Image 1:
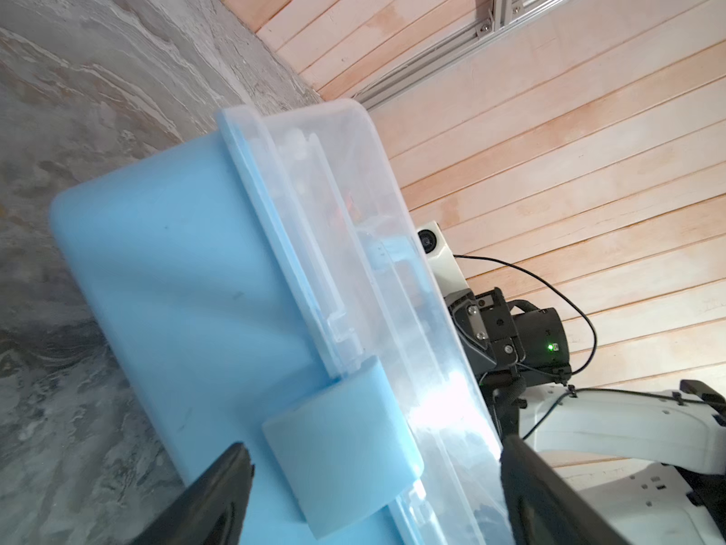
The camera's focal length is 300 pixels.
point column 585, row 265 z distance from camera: 0.618 m.
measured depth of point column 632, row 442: 0.291 m.
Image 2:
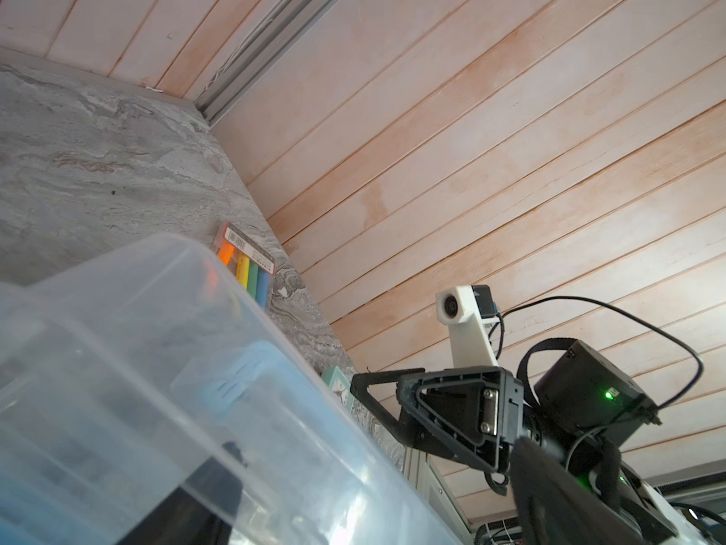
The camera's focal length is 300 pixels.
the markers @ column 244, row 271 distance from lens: 0.431 m.
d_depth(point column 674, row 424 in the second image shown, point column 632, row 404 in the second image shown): 0.324 m.
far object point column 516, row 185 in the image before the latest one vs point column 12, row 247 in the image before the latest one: Point column 516, row 185 in the image before the latest one.
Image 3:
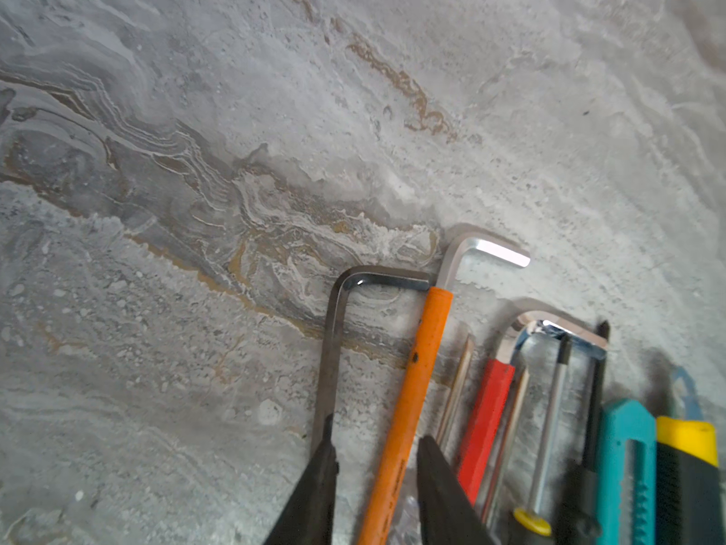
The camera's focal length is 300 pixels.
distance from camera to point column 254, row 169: 0.149 m.
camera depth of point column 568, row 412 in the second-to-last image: 0.243 m.
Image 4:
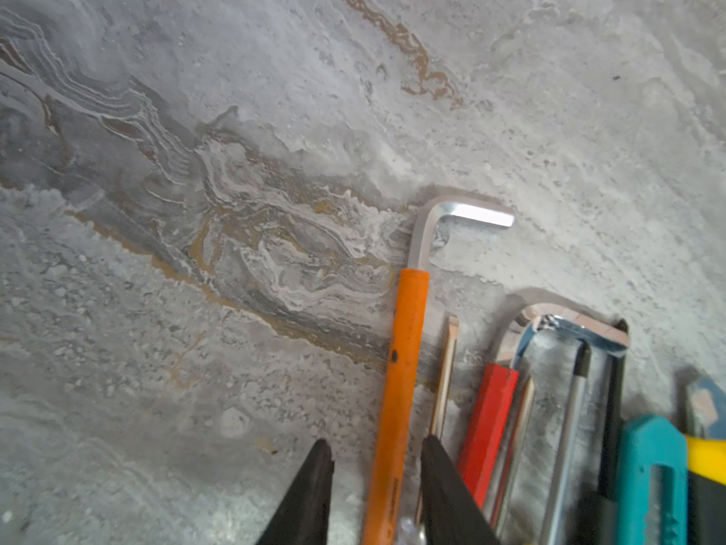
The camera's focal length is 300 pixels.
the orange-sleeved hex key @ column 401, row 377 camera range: 0.111 m.
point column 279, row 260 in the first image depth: 0.106 m.
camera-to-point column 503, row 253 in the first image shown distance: 0.671 m.
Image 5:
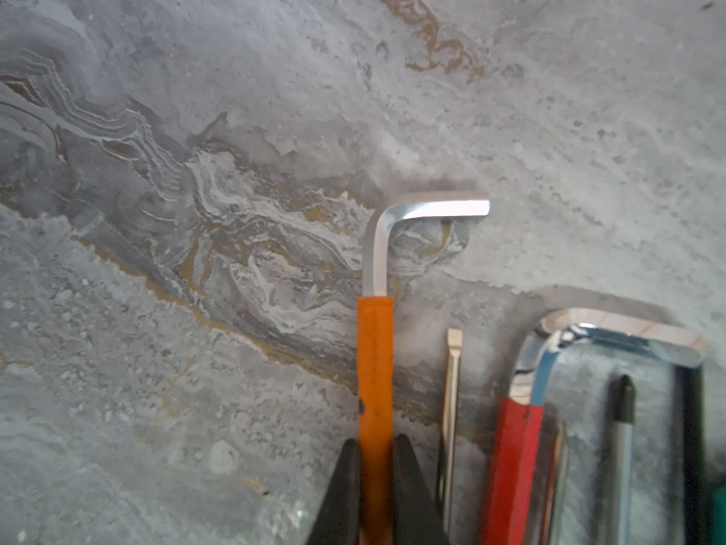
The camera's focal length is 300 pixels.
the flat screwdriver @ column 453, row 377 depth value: 0.096 m.
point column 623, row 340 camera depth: 0.093 m.
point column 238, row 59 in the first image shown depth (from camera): 0.398 m.
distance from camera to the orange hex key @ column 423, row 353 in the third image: 0.132 m.
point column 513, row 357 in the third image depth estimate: 0.142 m.
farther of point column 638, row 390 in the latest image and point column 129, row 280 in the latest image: Point column 129, row 280 in the latest image.
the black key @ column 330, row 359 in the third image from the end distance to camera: 0.131 m.
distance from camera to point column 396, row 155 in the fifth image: 0.109 m.
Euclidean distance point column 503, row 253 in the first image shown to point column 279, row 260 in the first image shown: 0.663 m.
